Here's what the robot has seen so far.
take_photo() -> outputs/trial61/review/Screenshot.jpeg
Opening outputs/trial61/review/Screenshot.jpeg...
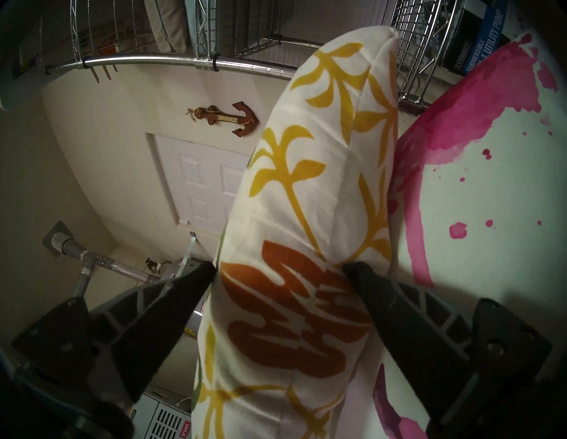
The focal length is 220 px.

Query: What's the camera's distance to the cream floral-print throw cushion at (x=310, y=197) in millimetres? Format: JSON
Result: {"result_mm": 107}
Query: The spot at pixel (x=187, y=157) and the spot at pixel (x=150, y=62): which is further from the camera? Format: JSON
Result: {"result": "spot at pixel (x=187, y=157)"}
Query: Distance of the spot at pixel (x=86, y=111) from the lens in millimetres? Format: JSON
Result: {"result_mm": 1124}
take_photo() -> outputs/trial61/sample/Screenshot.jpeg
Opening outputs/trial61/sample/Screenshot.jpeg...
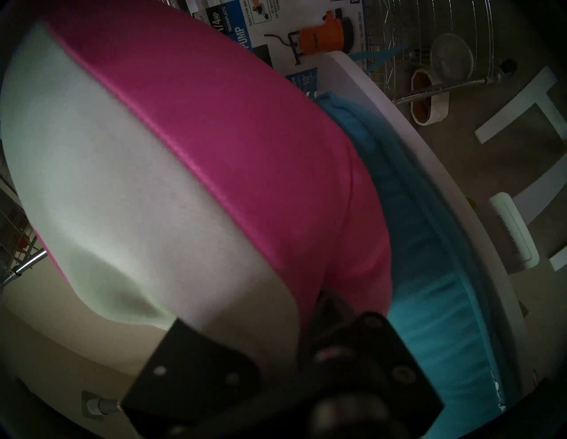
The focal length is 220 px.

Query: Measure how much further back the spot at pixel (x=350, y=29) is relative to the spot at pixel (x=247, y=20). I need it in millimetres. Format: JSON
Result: {"result_mm": 51}
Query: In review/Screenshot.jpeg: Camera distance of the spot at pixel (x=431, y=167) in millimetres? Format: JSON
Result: {"result_mm": 122}
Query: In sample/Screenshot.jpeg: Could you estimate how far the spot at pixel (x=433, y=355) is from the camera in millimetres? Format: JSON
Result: {"result_mm": 137}
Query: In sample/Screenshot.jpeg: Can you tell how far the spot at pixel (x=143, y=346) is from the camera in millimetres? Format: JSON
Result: {"result_mm": 1787}
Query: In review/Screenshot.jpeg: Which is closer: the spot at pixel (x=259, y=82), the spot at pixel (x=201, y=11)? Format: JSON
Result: {"result": "spot at pixel (x=201, y=11)"}
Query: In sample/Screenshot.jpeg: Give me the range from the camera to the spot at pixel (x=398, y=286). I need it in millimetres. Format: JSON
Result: {"result_mm": 155}
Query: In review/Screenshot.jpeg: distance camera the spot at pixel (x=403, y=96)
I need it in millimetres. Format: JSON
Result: {"result_mm": 310}
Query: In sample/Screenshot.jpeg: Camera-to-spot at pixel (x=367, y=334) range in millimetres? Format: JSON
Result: {"result_mm": 70}
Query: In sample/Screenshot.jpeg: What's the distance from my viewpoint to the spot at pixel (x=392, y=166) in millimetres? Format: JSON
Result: {"result_mm": 170}
